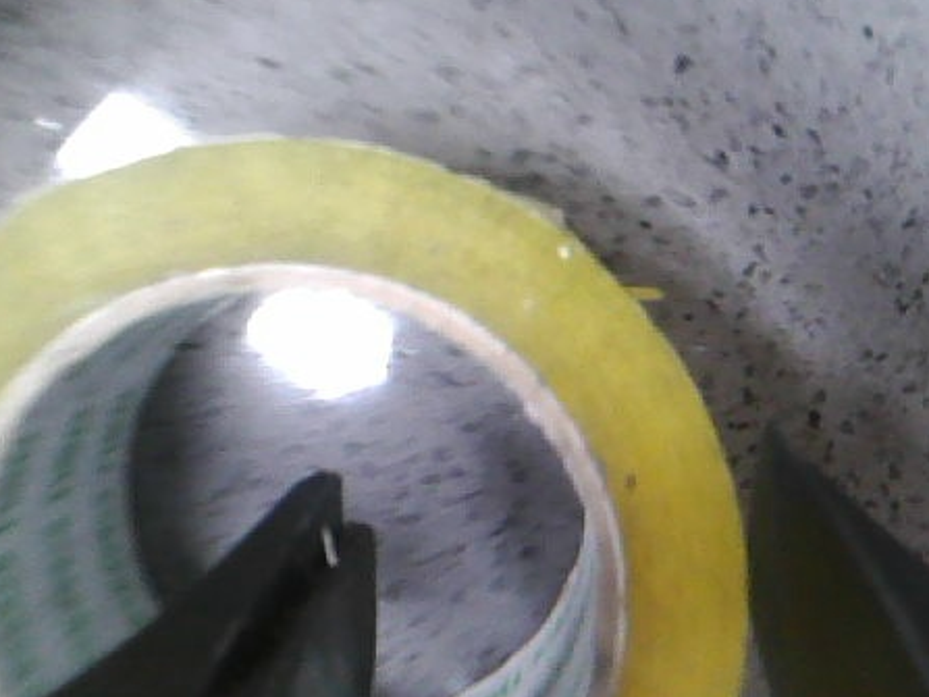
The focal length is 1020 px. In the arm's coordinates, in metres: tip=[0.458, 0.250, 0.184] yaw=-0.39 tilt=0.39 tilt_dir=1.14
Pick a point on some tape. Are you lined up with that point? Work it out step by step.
Tape: at (298, 202)
Where the gripper would land: (552, 465)
Offset right in the picture ≈ -0.029 m
Offset up in the picture ≈ 0.040 m
Picture right, in the arm's axes = (cos(yaw), sin(yaw)) = (cos(-0.39), sin(-0.39)) = (0.925, -0.380)
Picture up, in the arm's axes = (-sin(yaw), cos(yaw)) = (0.380, 0.925)
Move = offset right · picture right + offset up · picture up = -0.029 · (0.925, -0.380) + 0.040 · (0.380, 0.925) = (-0.012, 0.048) m
Goal = tip + move = (0.458, 0.250) + (-0.012, 0.048) = (0.446, 0.298) m
Length of the move = √((-0.012)² + 0.048²) = 0.049 m
Lined up (within 0.02 m)? 0.049 ≥ 0.02, so no
